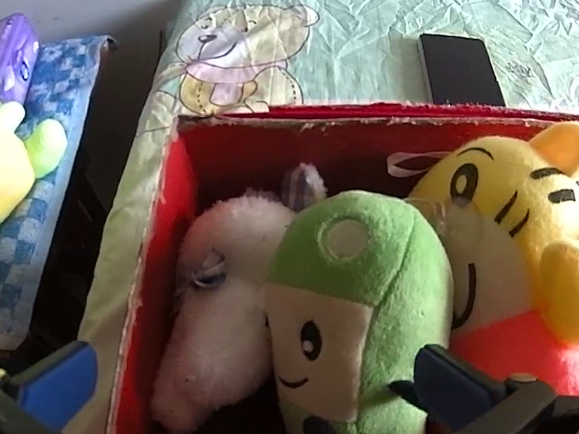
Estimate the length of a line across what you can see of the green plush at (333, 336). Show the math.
Physical size ≈ 6.5 cm
Opposite edges: (271, 336), (448, 336)
Size in the image = 448 − 271 = 177 px
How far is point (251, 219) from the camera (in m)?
0.228
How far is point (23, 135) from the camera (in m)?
0.448
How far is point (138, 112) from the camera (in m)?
0.775
